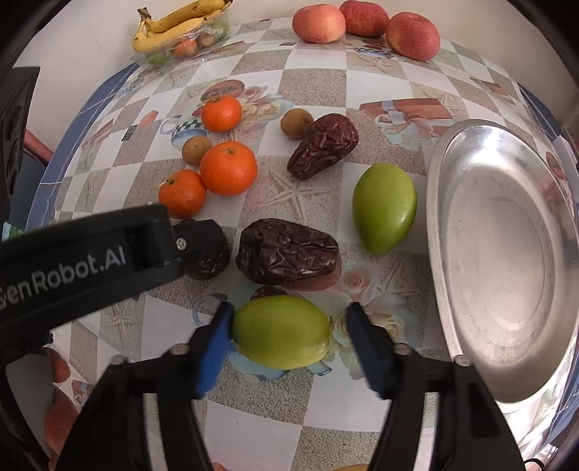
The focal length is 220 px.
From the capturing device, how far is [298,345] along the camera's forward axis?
3.74 inches

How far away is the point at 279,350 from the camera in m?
0.095

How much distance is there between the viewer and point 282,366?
3.89 inches

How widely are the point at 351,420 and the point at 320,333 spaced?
0.073 meters

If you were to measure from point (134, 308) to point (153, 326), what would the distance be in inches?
1.02

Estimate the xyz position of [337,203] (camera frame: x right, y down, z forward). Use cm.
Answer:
(3.3, -3.0, 14.3)

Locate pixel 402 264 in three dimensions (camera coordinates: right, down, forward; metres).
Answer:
(0.072, 0.010, 0.127)

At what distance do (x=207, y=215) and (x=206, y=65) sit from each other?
246 millimetres

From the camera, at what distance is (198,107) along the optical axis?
0.190m

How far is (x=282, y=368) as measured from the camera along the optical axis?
0.101 metres

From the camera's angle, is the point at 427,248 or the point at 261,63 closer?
the point at 427,248

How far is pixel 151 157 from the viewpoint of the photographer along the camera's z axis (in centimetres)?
18.2

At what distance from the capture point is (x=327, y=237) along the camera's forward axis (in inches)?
4.83

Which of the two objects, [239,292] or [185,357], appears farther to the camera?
[239,292]

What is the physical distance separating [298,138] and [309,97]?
0.058 metres

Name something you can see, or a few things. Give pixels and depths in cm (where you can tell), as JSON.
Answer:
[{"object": "steel plate", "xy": [507, 253]}, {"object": "green fruit", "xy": [281, 332], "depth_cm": 9.5}, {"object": "clear tray", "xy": [188, 49]}]

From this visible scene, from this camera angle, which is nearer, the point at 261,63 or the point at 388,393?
the point at 388,393

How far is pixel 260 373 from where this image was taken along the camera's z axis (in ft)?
0.398
